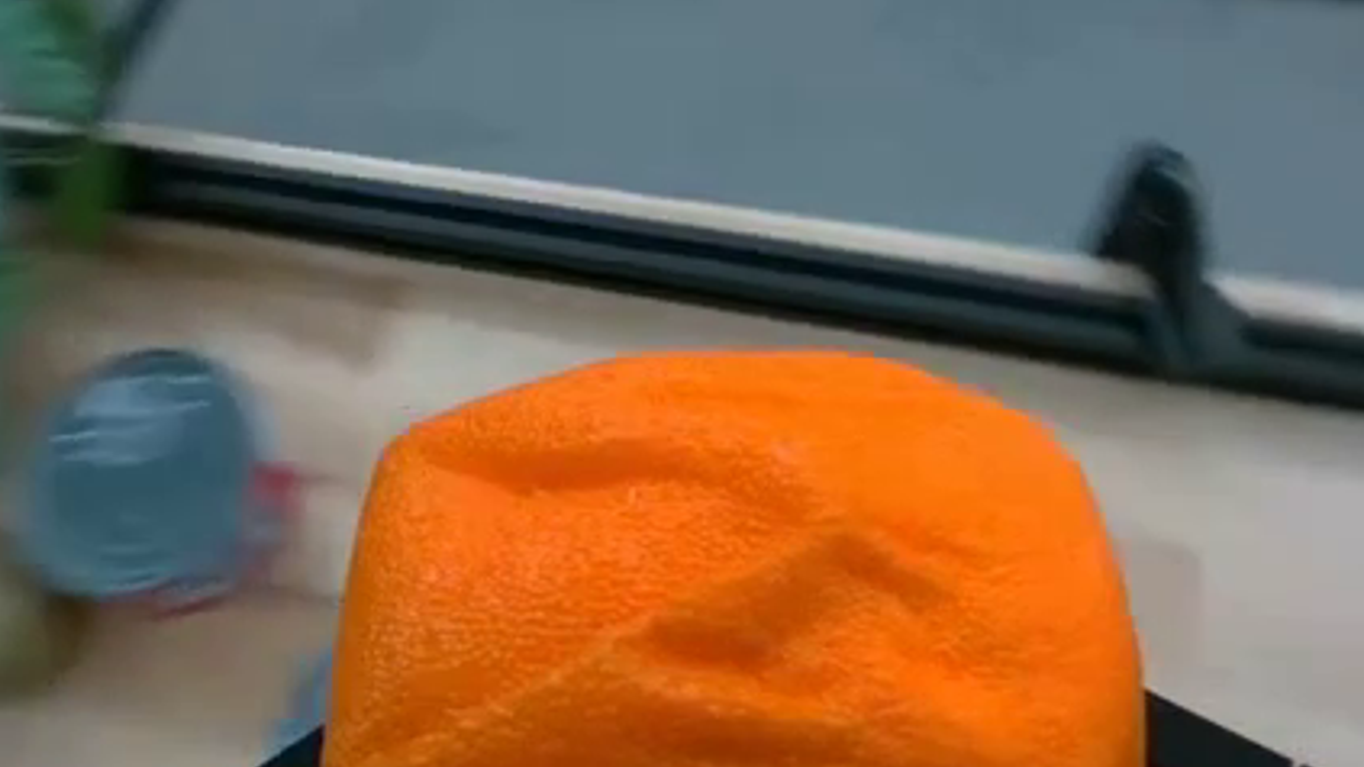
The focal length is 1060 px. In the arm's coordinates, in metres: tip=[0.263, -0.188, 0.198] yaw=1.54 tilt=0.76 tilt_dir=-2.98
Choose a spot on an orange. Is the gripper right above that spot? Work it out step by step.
Orange: at (733, 736)
Spot straight below the gripper: (764, 696)
Gap right in the image ≈ 0.001 m
Gap up in the image ≈ -0.011 m
Image right, in the arm's axes = (cos(yaw), sin(yaw)) = (cos(1.54), sin(1.54)) = (0.031, 1.000)
Image up, in the arm's axes = (-sin(yaw), cos(yaw)) = (-1.000, 0.031)
Move = gap right · image right + gap up · image up = 0.001 · (0.031, 1.000) + (-0.011) · (-1.000, 0.031) = (0.011, 0.001) m
New position = tip + move = (0.263, -0.188) + (0.011, 0.001) = (0.274, -0.187) m
Distance to move = √(0.011² + 0.001²) = 0.011 m
Lined up (within 0.02 m)? 0.011 < 0.02, so yes
